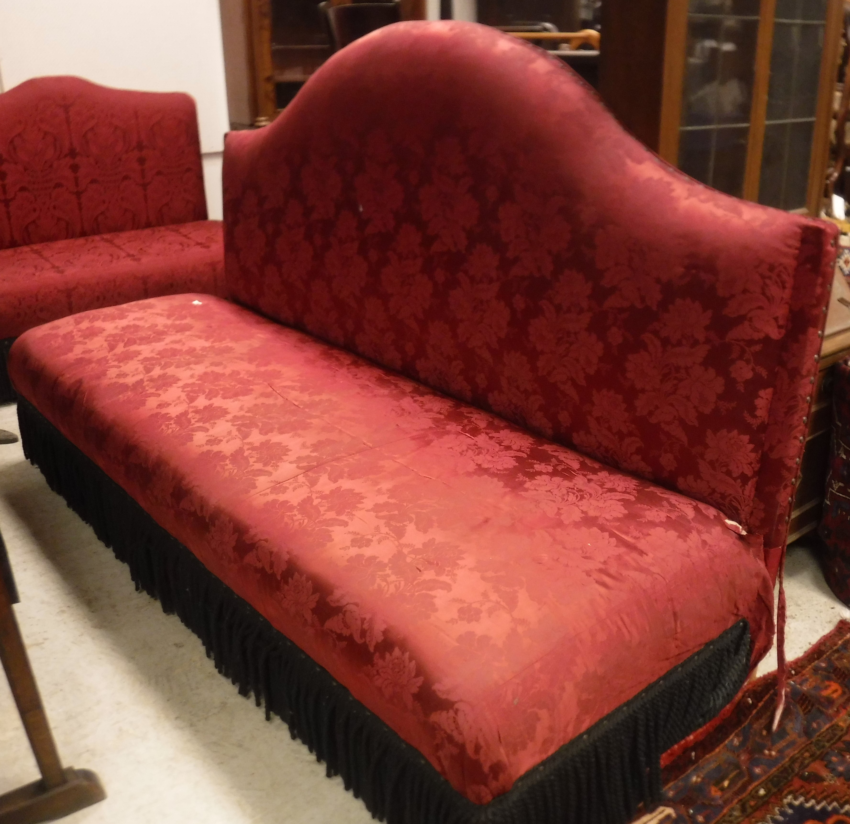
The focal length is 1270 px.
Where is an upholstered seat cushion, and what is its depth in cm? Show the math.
Location: (396, 529)
Edge pixels: (19, 340), (758, 657)
Apparent span = sqrt((758 - 19)**2 + (657 - 340)**2) = 804 px
True span ~ 141.7 cm
Distance from the camera = focal length * true span / apparent span = 1270 * 141.7 / 804 = 223.8 cm
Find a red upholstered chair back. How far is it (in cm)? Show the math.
Location: (535, 263)
Edge pixels: (229, 136), (807, 408)
Apparent span = sqrt((807 - 229)**2 + (408 - 136)**2) = 639 px
True span ~ 123.5 cm
Distance from the camera = focal length * true span / apparent span = 1270 * 123.5 / 639 = 245.5 cm
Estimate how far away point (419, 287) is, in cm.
273.1
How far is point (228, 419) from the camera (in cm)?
263.2
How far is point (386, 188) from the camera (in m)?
2.772
